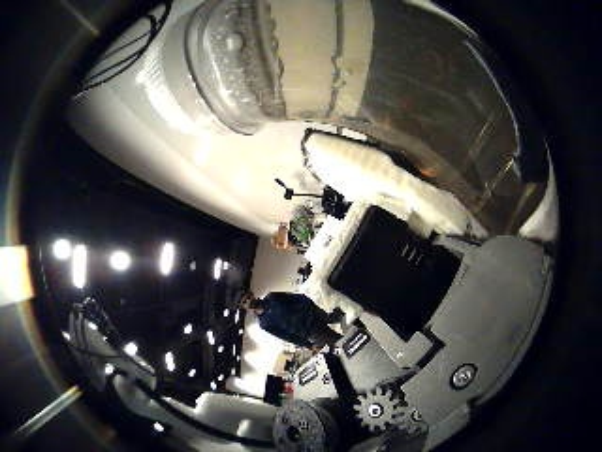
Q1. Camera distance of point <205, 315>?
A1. around 12.0 ft

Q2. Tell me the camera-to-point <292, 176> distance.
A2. around 3.8 ft

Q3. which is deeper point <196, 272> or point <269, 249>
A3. point <269, 249>

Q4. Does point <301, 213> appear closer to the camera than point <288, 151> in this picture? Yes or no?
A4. no

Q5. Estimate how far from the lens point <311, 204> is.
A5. around 5.6 ft

